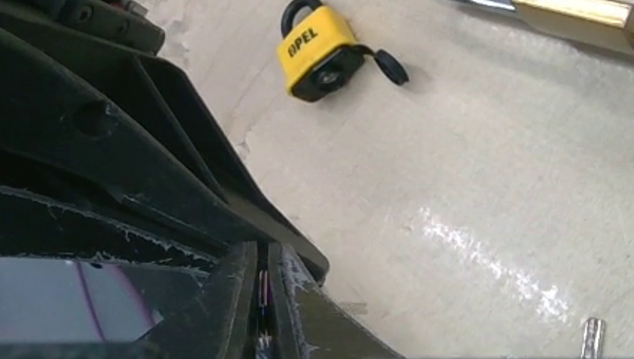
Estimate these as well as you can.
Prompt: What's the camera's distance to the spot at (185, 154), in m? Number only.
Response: 0.164

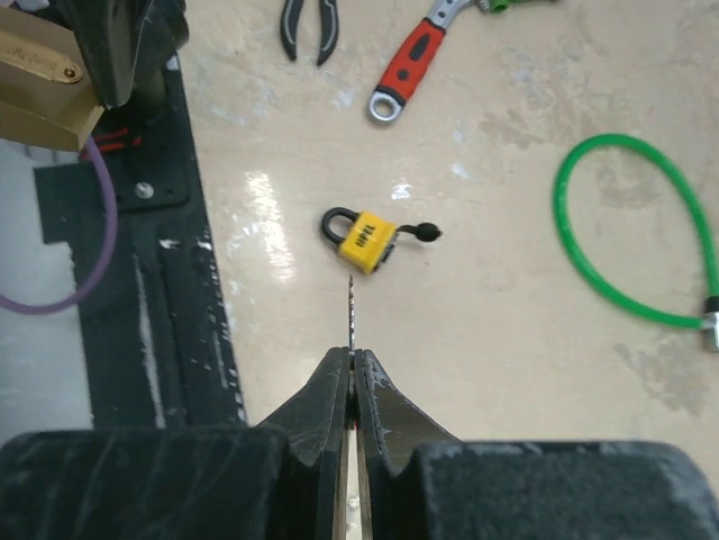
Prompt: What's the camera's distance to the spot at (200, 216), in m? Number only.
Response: 0.422

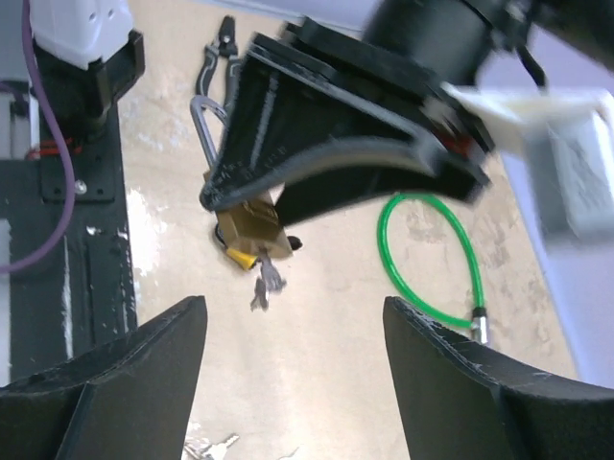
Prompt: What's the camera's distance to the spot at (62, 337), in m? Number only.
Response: 0.388

